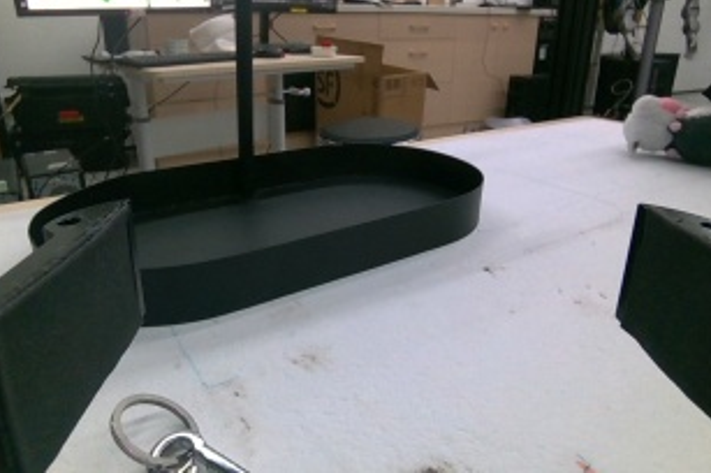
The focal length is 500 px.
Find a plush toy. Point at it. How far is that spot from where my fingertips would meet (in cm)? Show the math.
Where the fingertips would meet: pixel (372, 227), depth ≈ 11.4 cm
Plush toy: pixel (705, 137), depth ≈ 47.8 cm
Forward = object depth − fingertip depth = 47.8 − 11.4 = 36.4 cm
Right of the fingertips ≈ 35.1 cm
Down from the fingertips ≈ -6.2 cm
Straight-line distance = √(forward² + right² + down²) = √(36.4² + 35.1² + (-6.2)²) = 50.9 cm
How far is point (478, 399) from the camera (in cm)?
18.9
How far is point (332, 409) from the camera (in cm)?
18.5
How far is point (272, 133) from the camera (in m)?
2.087
